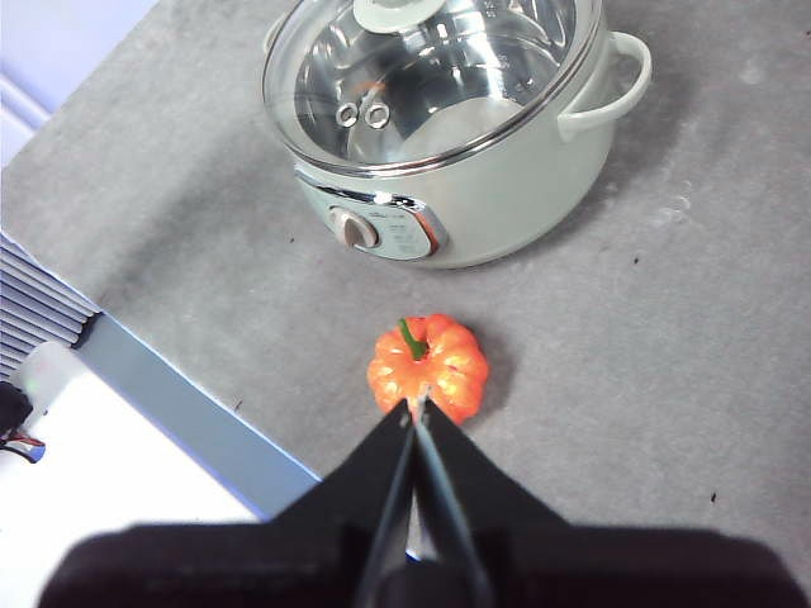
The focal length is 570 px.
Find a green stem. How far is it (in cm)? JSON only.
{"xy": [418, 347], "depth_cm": 37.9}
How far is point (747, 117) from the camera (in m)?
0.439
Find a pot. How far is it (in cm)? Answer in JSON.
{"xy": [446, 127], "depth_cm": 51.5}
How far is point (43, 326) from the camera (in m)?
1.495
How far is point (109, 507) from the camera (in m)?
0.465
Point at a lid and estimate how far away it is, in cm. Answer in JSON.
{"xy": [364, 101], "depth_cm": 50.2}
